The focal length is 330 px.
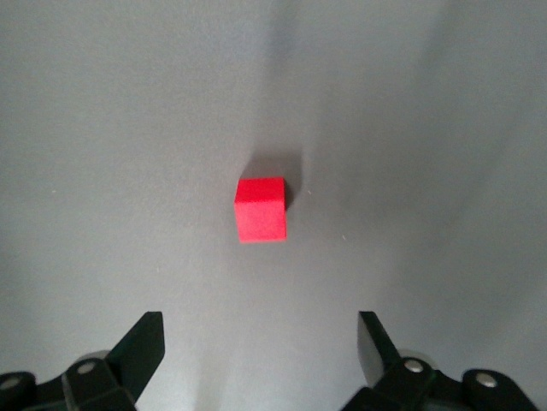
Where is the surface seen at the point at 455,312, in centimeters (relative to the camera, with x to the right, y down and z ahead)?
(18.7, 11.0, 34.1)

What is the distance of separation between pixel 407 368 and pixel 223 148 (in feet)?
0.612

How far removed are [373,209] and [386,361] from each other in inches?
6.77

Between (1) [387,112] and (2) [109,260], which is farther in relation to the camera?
(2) [109,260]

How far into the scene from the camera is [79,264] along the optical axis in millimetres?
309

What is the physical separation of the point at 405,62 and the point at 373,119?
0.040 m

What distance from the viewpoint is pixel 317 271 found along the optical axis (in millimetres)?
311

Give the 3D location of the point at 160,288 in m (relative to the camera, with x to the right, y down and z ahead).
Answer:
(-0.114, 0.081, 0.326)

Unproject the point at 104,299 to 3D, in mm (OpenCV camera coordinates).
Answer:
(-175, 94, 336)

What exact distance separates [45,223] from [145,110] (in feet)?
0.482

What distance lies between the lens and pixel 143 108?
0.227 metres

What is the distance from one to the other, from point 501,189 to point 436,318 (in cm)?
15.9

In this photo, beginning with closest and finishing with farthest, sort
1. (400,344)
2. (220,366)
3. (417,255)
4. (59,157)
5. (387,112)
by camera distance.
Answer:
(387,112) → (59,157) → (417,255) → (400,344) → (220,366)

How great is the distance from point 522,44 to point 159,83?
9.06 inches

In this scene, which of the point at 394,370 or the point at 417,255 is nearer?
the point at 394,370

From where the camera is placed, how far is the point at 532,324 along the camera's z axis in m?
0.351

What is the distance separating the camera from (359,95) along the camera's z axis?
0.220 meters

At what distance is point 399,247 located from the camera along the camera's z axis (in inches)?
11.55

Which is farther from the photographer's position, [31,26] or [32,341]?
[32,341]

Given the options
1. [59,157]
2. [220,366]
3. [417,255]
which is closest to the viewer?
[59,157]

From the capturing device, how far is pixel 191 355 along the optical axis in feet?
1.277

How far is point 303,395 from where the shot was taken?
43.7 centimetres

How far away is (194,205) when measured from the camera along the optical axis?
27.1 centimetres
